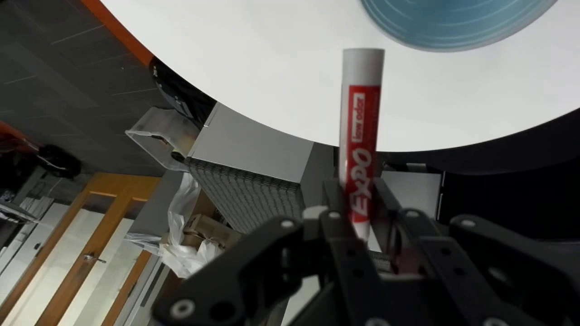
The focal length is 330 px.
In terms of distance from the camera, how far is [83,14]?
1776 millimetres

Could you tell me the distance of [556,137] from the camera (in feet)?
2.633

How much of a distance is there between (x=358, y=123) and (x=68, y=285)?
4.780 metres

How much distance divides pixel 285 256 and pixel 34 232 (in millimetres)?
6912

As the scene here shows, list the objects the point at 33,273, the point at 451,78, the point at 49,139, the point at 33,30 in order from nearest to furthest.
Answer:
1. the point at 451,78
2. the point at 33,30
3. the point at 49,139
4. the point at 33,273

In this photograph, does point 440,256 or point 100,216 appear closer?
point 440,256

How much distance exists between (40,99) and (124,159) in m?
1.029

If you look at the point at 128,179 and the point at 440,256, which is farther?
the point at 128,179

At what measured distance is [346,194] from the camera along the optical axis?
15.7cm

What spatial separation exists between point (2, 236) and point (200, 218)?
4.366 metres

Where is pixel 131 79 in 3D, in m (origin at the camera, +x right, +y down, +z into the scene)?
(-1.065, -0.557, 2.193)

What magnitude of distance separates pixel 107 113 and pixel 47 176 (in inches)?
138.64

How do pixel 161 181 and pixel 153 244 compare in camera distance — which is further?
pixel 161 181

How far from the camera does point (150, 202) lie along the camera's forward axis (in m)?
3.033

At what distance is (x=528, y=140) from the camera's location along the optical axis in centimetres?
83.8

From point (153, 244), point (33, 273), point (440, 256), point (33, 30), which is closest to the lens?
point (440, 256)

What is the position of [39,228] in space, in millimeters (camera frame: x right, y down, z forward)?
(-4173, 1072, 5479)

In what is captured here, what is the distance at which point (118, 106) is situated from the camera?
2620 millimetres

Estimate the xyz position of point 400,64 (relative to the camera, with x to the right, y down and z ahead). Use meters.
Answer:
(0.118, -0.110, 0.366)

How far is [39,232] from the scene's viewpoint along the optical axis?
5446 millimetres

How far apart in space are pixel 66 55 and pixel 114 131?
102.8cm

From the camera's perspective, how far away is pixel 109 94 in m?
2.498

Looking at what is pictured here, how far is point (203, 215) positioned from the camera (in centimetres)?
245.3
